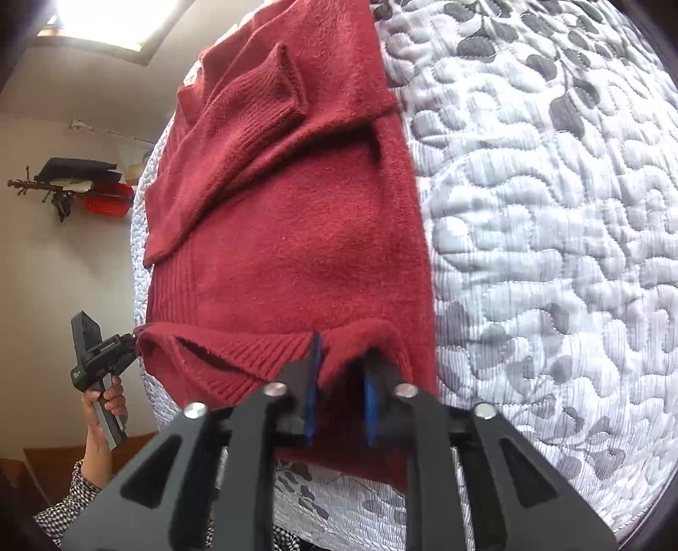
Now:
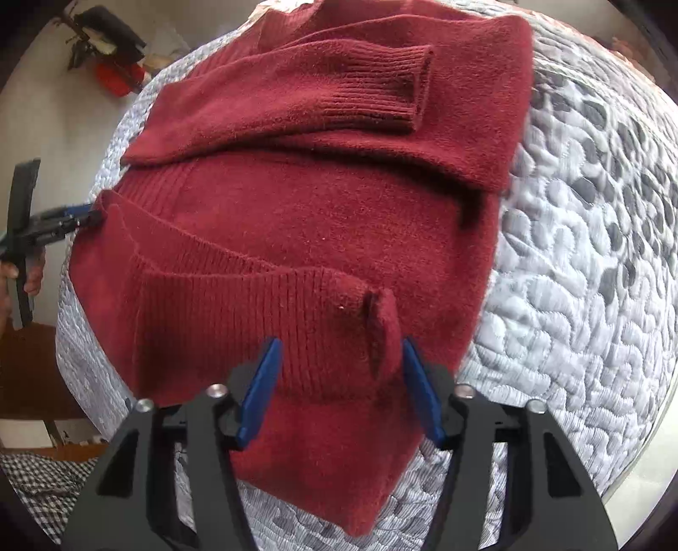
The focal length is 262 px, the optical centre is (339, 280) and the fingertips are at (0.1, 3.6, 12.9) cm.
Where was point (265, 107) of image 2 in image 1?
[210, 168]
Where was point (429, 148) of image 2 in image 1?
[316, 120]
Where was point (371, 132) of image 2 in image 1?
[279, 139]
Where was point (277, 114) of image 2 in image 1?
[218, 169]
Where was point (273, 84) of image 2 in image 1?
[209, 147]
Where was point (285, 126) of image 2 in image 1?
[226, 174]
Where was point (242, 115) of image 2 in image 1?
[200, 184]
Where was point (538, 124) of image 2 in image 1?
[396, 30]
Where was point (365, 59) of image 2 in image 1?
[249, 87]
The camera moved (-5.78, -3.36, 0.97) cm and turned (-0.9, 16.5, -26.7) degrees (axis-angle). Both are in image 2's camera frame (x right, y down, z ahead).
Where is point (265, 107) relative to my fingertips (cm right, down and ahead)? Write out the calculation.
Same point in image 1: (210, 168)
Lens distortion: noticeable, but triangulation still works here
Without the rotation = (210, 168) rotated by (0.9, -16.5, 26.7) degrees = (184, 69)
Parallax in x = 184 − 265 = -81 px
Pixels from centre = 184 − 339 = -155 px
Depth = (focal length × move right − pixels from centre × move ahead) / parallax = (262 × (-5.78) − (-155) × 0.97) / (-81) = (-1514.36 − (-150.35)) / (-81) = -1364.01 / (-81) = 16.8 cm
Right of the camera ≈ -5.8 cm
Down from the camera ≈ -13.7 cm
Offset = (right, down, depth) − fingertips = (-5.8, -13.7, 16.8) − (0.1, 3.6, 12.9) = (-5.9, -17.3, 3.9) cm
Between the fingers? no
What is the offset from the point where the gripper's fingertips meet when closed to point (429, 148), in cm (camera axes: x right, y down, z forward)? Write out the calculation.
Same point in image 1: (316, 120)
Lens distortion: noticeable, but triangulation still works here
Without the rotation = (316, 120) rotated by (0.9, -16.5, 26.7) degrees = (319, 100)
Parallax in x = 319 − 429 = -110 px
Pixels from centre = 319 − 339 = -20 px
Depth = (focal length × move right − pixels from centre × move ahead) / parallax = (262 × (-5.78) − (-20) × 0.97) / (-110) = (-1514.36 − (-19.4)) / (-110) = -1494.96 / (-110) = 13.6 cm
Right of the camera ≈ 5.3 cm
Down from the camera ≈ -7.9 cm
Offset = (right, down, depth) − fingertips = (5.3, -7.9, 13.6) − (0.1, 3.6, 12.9) = (5.2, -11.5, 0.7) cm
Between the fingers? no
